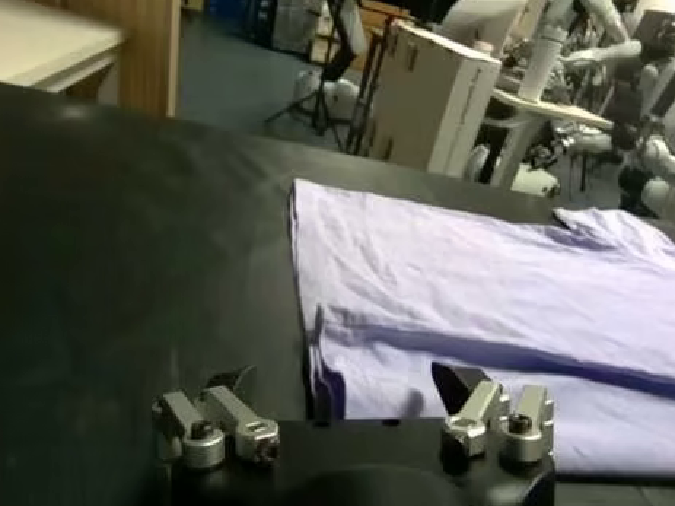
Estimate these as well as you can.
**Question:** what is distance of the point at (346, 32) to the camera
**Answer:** The distance from the camera to the point at (346, 32) is 351.9cm.

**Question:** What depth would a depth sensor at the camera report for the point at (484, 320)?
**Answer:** The scene depth at the point at (484, 320) is 34.3cm.

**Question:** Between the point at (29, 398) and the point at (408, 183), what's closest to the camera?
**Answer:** From the camera's viewpoint, the closer of the point at (29, 398) and the point at (408, 183) is the point at (29, 398).

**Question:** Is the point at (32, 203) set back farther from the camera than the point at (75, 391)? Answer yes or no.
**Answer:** Yes.

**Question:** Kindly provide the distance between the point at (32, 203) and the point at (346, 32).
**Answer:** The straight-line distance between the point at (32, 203) and the point at (346, 32) is 355.8cm.

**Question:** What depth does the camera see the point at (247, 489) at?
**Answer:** The point at (247, 489) has a depth from the camera of 13.8cm.

